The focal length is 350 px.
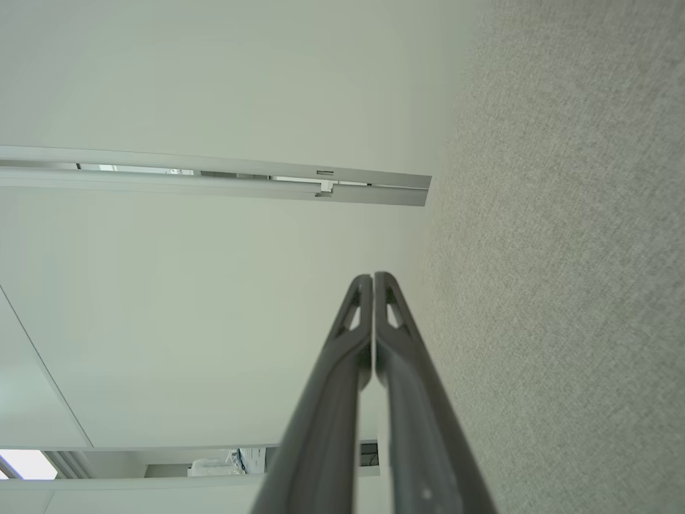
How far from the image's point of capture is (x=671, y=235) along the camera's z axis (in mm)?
124

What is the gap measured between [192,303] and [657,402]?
96.1 cm

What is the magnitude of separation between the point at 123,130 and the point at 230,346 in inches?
24.35

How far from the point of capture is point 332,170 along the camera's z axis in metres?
0.759

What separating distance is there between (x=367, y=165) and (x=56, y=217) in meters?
0.689

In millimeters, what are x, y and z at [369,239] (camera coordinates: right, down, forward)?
(68, -42, 860)

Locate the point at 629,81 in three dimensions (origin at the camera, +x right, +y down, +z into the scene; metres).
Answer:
(0.125, -0.076, 0.142)

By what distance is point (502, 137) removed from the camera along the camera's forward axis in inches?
9.64

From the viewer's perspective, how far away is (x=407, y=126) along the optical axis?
0.710 meters

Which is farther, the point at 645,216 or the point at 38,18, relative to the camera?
the point at 38,18

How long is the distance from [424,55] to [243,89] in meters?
0.341

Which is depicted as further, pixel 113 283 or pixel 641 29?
pixel 113 283

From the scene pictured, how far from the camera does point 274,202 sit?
31.33 inches

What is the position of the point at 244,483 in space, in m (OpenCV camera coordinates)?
(-0.303, 0.703, 1.097)

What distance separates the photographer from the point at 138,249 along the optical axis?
2.752 ft

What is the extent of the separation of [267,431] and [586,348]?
1335 millimetres

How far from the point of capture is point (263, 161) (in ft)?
2.443

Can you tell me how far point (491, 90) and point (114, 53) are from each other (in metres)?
0.670

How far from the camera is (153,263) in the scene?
864mm

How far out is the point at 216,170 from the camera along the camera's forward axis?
0.754 m

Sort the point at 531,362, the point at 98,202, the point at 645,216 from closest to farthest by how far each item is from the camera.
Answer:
the point at 645,216 → the point at 531,362 → the point at 98,202

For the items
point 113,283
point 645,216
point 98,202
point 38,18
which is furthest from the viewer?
point 113,283
